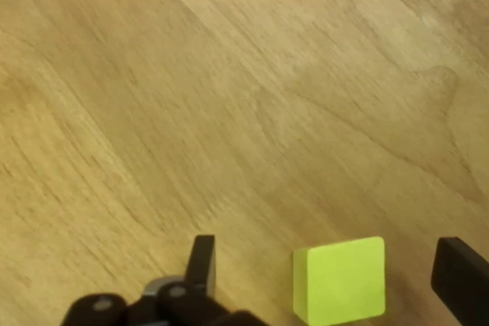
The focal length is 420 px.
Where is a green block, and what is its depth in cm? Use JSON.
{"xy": [339, 268], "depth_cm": 15.3}
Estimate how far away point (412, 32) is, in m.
0.200
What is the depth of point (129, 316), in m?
0.112
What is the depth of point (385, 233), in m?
0.190
